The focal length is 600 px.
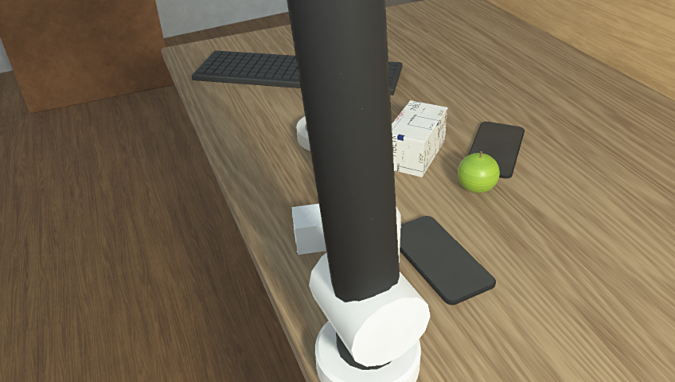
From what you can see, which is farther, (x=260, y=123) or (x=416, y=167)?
(x=260, y=123)

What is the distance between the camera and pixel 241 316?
1544 mm

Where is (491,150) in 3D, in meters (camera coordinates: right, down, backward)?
(0.261, -0.069, -1.013)

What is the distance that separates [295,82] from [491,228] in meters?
0.552

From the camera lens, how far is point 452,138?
1.060m

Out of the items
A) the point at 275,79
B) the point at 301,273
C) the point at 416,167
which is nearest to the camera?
the point at 301,273

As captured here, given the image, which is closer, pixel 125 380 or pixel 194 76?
pixel 194 76

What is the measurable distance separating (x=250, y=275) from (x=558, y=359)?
1.102 metres

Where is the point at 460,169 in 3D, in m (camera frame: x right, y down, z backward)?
(0.188, -0.034, -0.915)

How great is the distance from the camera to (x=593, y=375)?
660 millimetres

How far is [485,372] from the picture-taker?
66.7 centimetres

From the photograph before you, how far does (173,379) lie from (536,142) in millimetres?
967

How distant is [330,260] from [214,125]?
63.9 cm

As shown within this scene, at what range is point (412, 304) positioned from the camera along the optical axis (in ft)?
1.883

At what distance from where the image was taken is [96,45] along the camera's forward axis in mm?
2406

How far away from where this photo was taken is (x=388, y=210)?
0.514 meters

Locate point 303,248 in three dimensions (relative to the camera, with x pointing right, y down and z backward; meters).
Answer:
(-0.047, 0.080, -0.826)

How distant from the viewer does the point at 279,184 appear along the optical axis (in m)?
0.967

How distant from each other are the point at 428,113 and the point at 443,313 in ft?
1.264

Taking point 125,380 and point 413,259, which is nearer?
point 413,259

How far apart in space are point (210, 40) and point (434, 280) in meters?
0.942

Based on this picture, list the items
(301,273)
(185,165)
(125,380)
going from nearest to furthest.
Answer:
(301,273) → (125,380) → (185,165)

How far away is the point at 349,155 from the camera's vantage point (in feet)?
1.515
